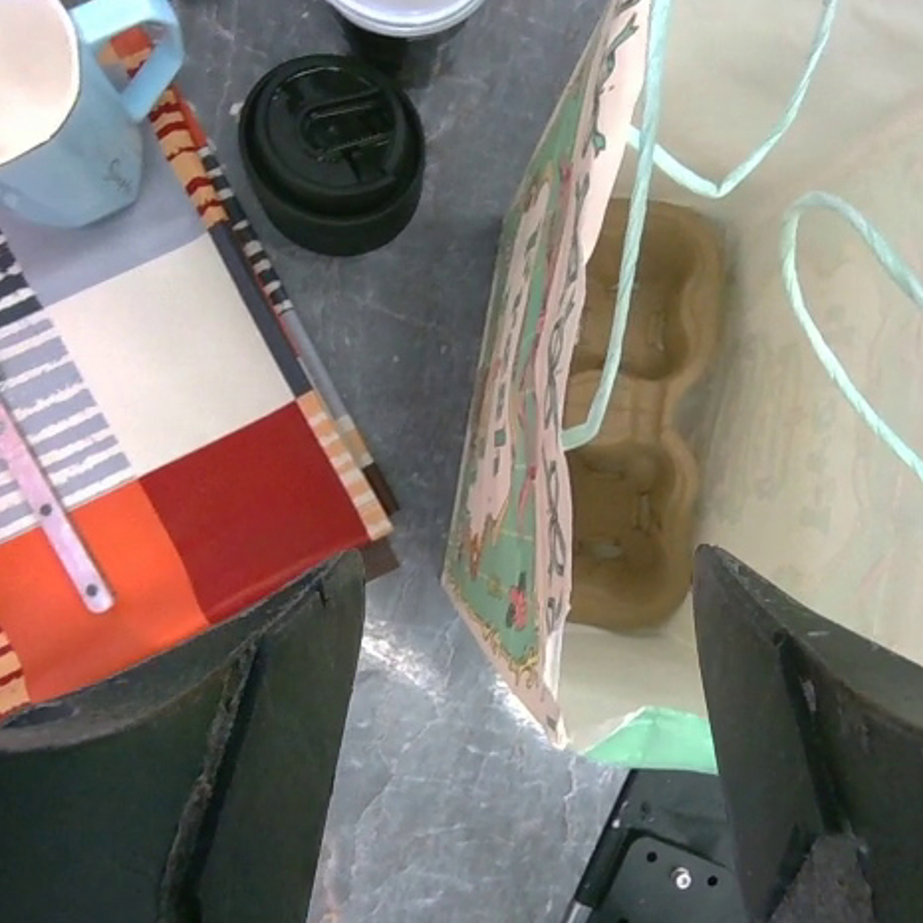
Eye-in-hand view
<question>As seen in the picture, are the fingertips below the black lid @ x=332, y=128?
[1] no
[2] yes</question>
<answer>2</answer>
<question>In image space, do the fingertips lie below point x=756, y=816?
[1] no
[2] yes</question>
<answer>1</answer>
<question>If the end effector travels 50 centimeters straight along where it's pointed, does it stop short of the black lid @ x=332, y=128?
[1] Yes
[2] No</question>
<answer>2</answer>
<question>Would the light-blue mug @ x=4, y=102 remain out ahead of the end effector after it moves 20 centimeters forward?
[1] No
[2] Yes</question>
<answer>2</answer>
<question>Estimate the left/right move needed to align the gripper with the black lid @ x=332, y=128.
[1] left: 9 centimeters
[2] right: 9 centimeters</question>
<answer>1</answer>
